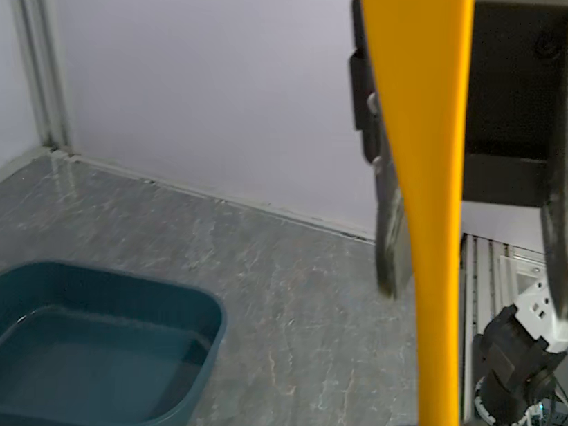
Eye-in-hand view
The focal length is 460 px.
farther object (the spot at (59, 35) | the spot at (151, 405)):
the spot at (59, 35)
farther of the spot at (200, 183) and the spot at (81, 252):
the spot at (200, 183)
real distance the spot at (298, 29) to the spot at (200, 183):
32.8 cm
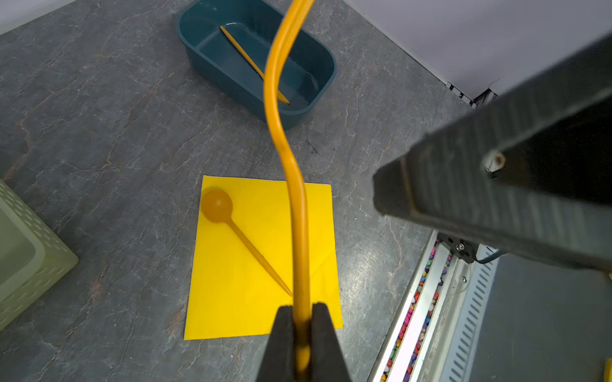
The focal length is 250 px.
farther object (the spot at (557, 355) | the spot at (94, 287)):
the spot at (557, 355)
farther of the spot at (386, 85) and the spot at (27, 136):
the spot at (386, 85)
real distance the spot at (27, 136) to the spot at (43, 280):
19.4 cm
